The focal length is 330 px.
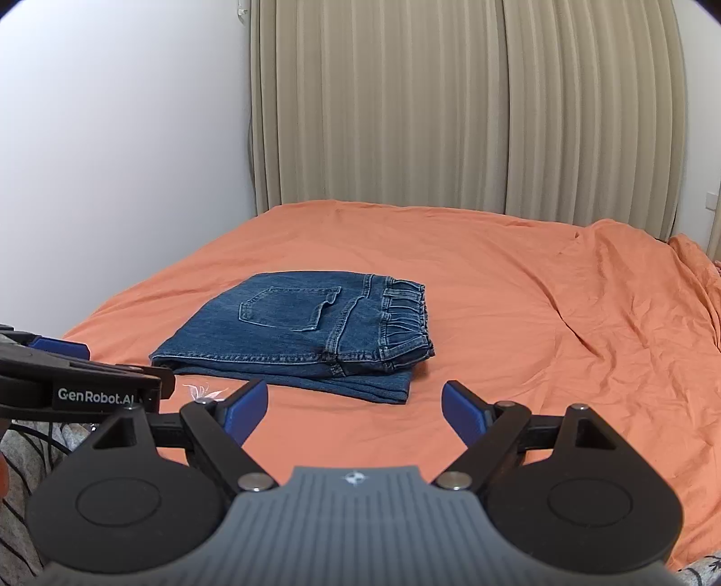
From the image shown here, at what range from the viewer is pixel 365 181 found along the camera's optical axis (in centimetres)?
155.8

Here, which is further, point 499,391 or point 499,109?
point 499,109

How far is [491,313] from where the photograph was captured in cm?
53.8

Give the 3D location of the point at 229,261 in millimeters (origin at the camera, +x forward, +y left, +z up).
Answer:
(709, 281, 100)

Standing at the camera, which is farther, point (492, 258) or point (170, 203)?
point (170, 203)

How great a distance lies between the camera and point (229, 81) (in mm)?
1278

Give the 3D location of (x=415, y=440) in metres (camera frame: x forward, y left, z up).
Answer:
(0.326, -0.062, -0.138)

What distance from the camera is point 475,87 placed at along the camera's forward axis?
1257 mm

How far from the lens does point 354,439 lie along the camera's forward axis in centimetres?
32.9

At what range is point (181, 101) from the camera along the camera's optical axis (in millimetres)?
1038

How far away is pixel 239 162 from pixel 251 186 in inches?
6.29

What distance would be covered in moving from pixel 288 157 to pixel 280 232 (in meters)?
0.880

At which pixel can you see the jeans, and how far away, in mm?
(298, 334), 417 mm

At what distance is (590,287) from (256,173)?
61.49 inches

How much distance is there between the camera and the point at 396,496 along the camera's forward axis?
0.174ft

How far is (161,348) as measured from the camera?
401 millimetres

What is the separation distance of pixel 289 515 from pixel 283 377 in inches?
14.04

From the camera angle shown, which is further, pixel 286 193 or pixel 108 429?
pixel 286 193
